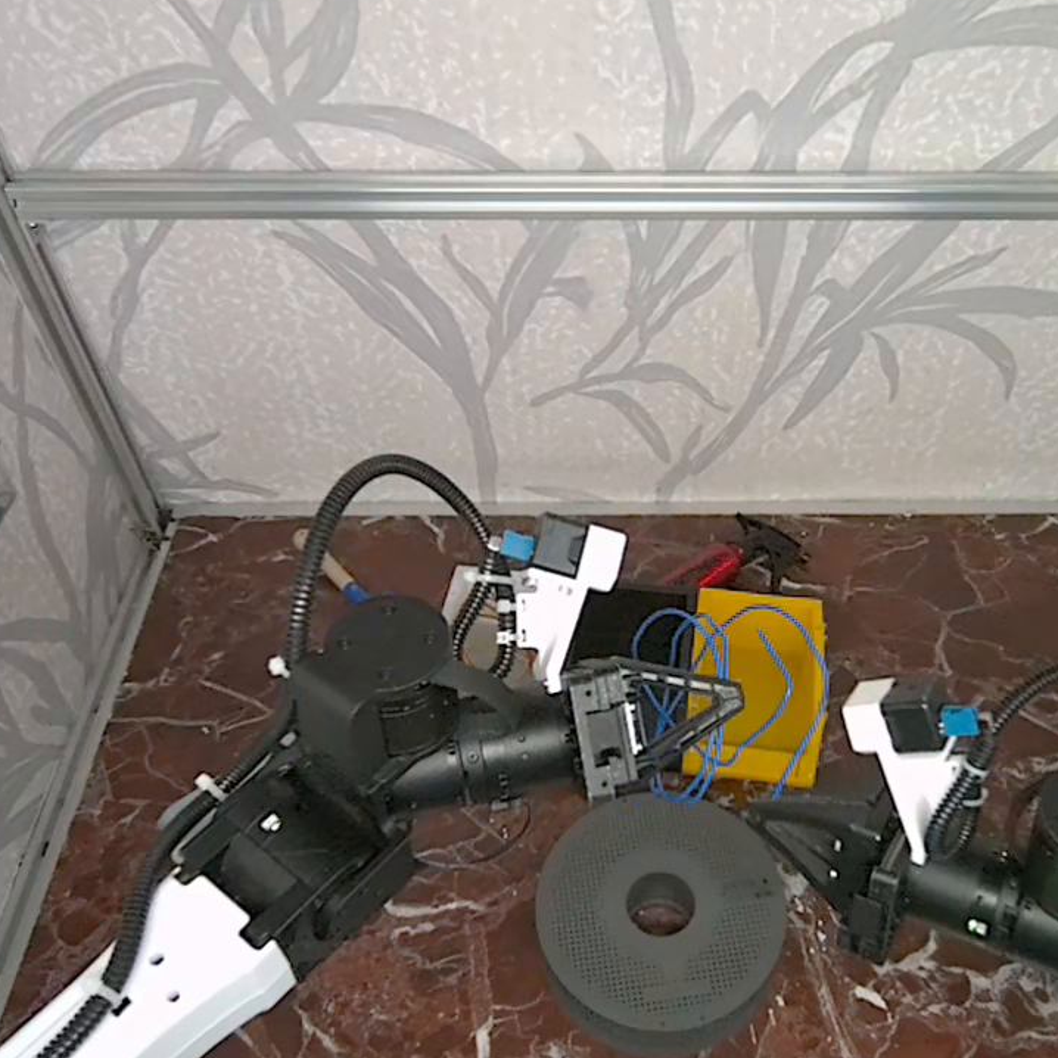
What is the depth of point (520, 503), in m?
1.281
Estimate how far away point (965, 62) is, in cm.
90.2
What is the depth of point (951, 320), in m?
1.098
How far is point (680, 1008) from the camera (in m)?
0.814
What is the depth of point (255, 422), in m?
1.192
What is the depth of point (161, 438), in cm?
119.2
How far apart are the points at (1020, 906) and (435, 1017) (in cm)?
51.5
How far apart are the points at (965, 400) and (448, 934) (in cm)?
76.8
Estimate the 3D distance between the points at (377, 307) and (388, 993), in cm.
64.3
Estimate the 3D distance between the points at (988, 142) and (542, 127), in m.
0.392
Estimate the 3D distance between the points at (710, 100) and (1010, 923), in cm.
71.0
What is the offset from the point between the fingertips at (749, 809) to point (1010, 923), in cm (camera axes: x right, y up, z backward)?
12.5, -4.3, 8.1
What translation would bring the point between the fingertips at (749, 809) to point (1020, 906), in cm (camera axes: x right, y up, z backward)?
12.6, -3.2, 9.2
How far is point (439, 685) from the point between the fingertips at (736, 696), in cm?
17.8
